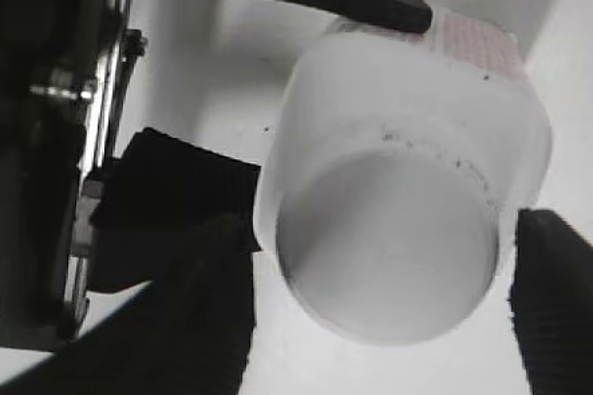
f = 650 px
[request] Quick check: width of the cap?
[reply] 3.8 cm.
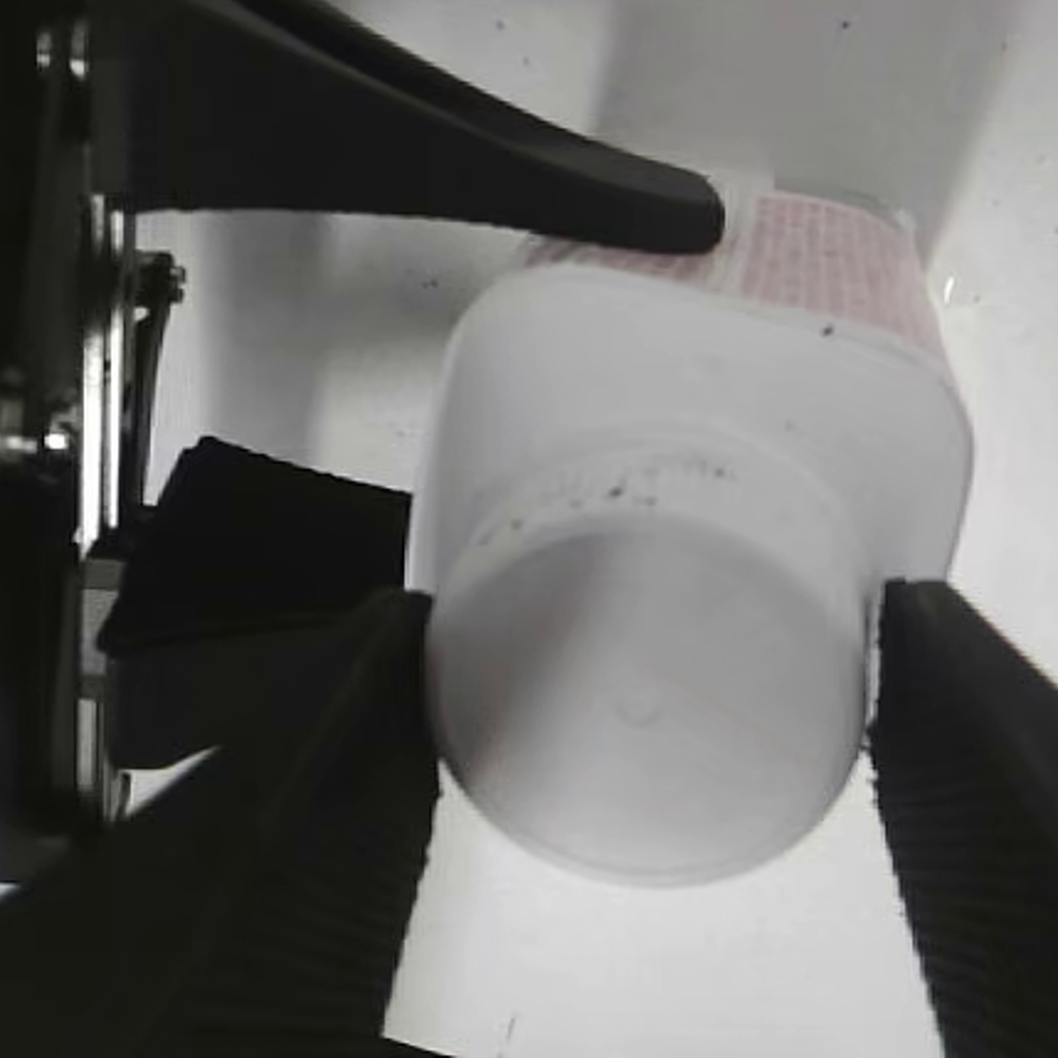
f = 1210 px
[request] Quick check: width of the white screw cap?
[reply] 3.7 cm.
